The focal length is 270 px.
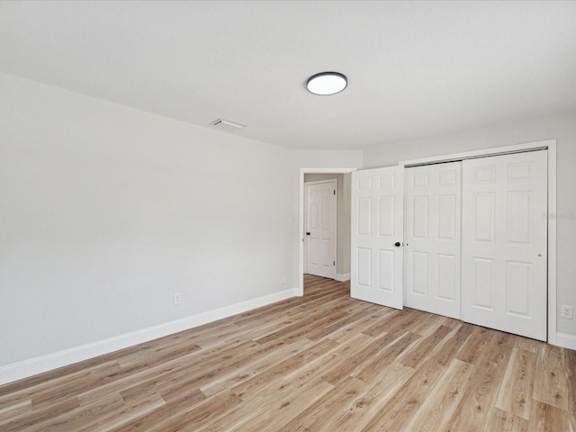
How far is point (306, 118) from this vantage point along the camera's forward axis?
3.10 metres

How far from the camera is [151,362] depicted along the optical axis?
2.54 m

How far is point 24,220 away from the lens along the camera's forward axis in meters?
2.28

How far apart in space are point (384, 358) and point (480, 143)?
284 centimetres

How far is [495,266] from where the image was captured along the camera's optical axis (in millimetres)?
3311

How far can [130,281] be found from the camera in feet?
9.35

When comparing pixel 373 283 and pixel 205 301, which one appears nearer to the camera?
pixel 205 301

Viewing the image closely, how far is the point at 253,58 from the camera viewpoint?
1.94 metres

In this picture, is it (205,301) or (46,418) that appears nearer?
(46,418)

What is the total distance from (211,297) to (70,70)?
270cm

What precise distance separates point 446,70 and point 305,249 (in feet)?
15.8

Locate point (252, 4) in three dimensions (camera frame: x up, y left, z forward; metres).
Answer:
(1.13, 0.19, 1.44)

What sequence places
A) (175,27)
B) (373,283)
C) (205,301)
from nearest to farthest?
1. (175,27)
2. (205,301)
3. (373,283)

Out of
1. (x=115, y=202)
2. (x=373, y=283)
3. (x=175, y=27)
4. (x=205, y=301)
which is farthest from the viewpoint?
(x=373, y=283)

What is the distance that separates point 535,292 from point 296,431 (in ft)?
10.1

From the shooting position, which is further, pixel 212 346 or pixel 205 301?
pixel 205 301

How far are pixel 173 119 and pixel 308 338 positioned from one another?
2.95 m

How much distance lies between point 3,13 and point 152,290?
2.47 m

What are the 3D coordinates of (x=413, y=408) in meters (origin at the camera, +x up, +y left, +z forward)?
(-1.38, -0.90, 1.94)

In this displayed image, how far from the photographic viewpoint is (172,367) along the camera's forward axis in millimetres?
2449

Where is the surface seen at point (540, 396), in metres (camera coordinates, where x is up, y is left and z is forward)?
(-1.37, -1.92, 2.05)

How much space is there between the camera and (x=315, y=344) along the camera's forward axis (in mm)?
2896

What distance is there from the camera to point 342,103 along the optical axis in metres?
2.68
